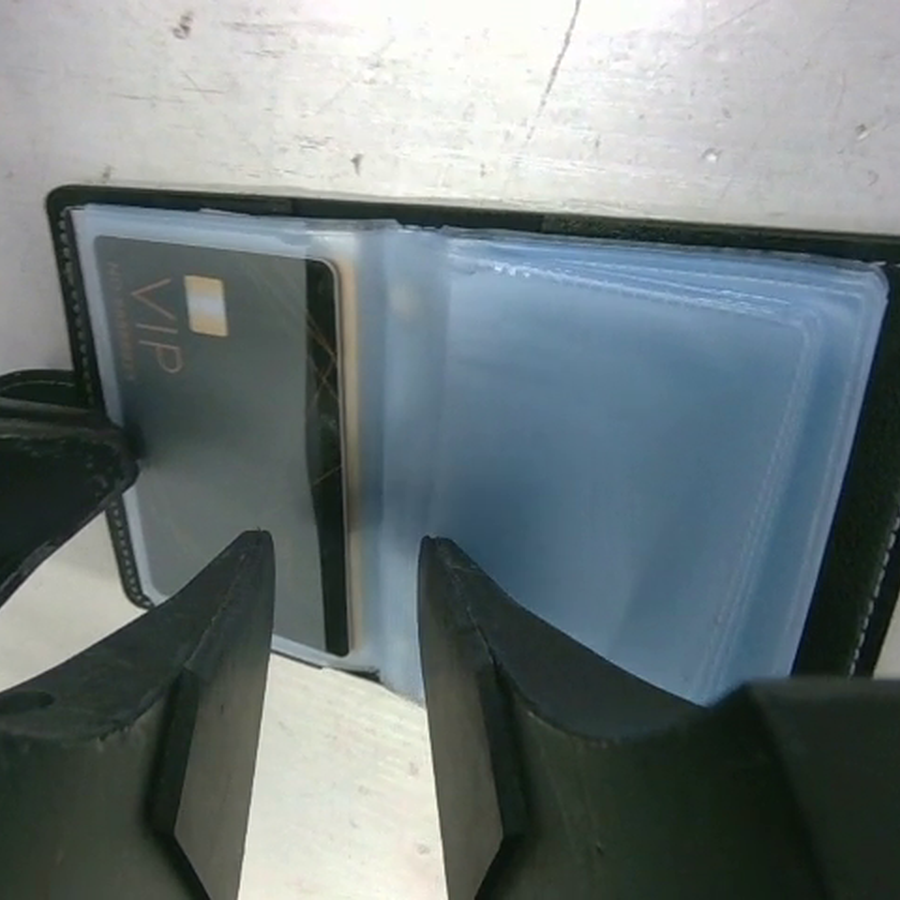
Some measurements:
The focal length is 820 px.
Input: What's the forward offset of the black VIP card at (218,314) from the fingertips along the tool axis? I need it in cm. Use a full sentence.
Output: The approach depth from the fingertips to the black VIP card at (218,314) is about 3 centimetres.
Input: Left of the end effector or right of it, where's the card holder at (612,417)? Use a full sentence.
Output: To bring the tool in line with the card holder at (612,417), nudge it right.
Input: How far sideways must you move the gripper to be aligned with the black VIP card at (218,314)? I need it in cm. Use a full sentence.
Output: Compared with the fingertips, the black VIP card at (218,314) sits off to the side by 2 centimetres left.
